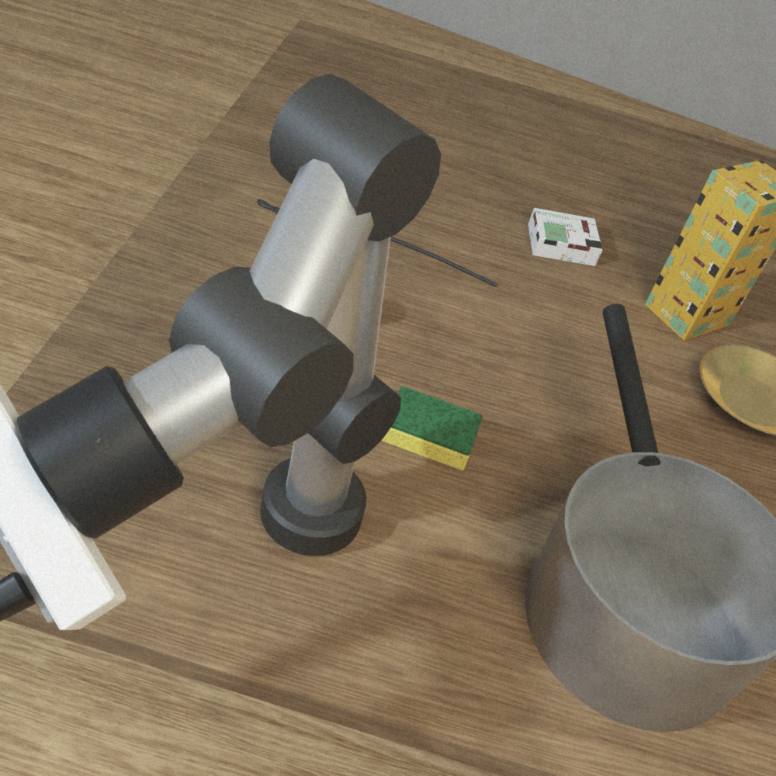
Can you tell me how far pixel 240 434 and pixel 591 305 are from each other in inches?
19.23

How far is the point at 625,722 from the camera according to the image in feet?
2.41

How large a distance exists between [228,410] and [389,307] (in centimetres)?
58.6

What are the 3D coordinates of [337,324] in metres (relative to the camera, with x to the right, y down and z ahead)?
(-0.033, -0.042, 0.615)

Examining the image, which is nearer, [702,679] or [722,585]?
[702,679]

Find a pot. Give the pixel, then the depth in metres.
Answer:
(656, 576), 0.844 metres

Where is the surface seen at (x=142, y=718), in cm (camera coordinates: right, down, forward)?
(-41.8, 56.2, 156.7)

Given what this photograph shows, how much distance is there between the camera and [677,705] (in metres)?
0.70

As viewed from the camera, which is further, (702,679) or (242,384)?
(702,679)

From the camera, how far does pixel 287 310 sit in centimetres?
48.5

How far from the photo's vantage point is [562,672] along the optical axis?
74.5cm

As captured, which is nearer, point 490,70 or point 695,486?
point 695,486

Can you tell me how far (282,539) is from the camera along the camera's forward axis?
30.80 inches

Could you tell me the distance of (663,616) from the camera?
814 mm

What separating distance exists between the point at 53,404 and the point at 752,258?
2.786 feet

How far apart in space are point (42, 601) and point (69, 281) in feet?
6.50

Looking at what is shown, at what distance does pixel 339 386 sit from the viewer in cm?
51.0

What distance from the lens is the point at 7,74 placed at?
292.8 centimetres
